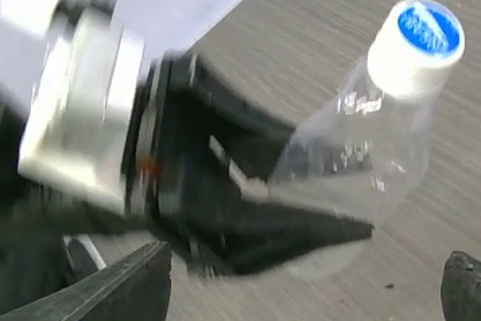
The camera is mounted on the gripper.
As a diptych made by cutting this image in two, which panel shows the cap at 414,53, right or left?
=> Right
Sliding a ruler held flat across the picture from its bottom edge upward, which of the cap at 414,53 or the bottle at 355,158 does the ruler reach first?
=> The bottle
